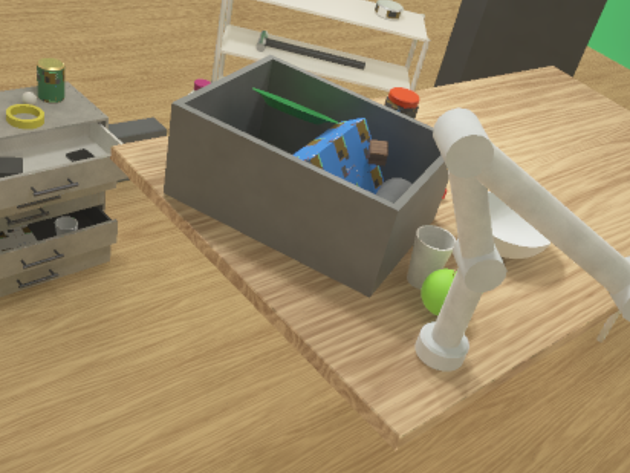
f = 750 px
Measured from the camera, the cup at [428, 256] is 3.9 feet away.
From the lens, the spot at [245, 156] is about 3.9 feet away.
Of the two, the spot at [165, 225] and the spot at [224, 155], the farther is the spot at [165, 225].
